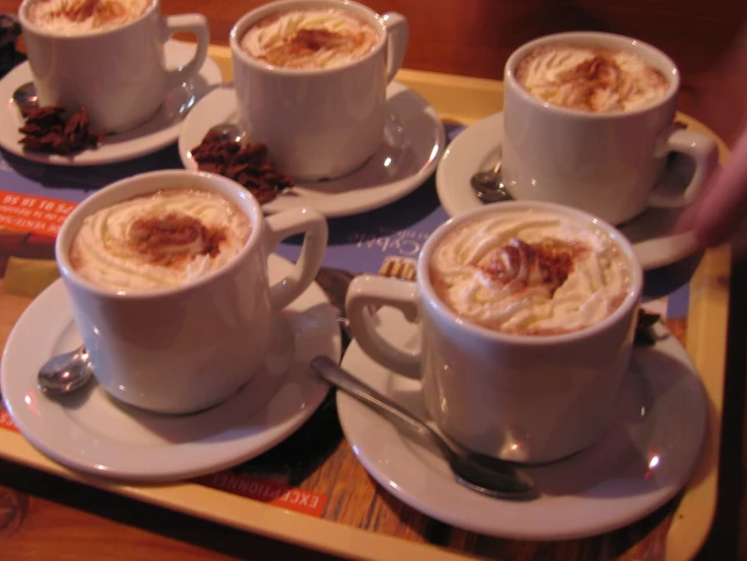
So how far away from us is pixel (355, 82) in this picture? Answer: approx. 63.5 cm
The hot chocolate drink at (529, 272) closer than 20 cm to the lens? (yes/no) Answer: no
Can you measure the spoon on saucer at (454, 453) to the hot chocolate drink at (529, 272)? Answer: approx. 7.9 cm
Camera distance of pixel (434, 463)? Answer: approx. 48.5 cm
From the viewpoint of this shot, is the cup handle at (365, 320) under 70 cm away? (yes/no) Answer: yes
